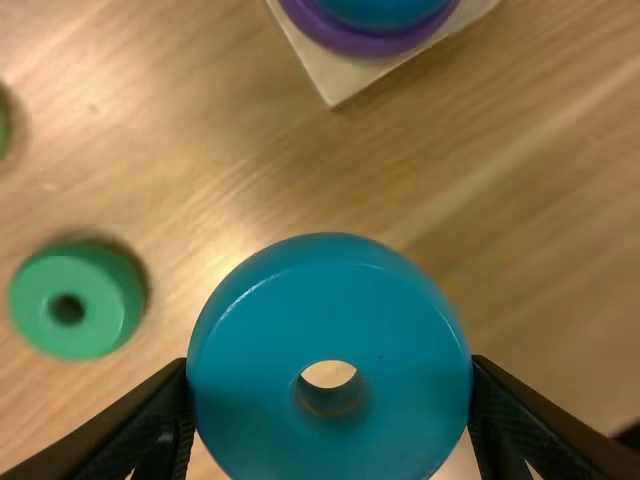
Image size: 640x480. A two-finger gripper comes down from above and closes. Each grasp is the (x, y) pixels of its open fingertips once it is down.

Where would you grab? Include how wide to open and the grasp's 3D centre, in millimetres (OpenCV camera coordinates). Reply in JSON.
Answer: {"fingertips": [[29, 229], [140, 355]], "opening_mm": 79, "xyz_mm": [-114, 28, 188]}

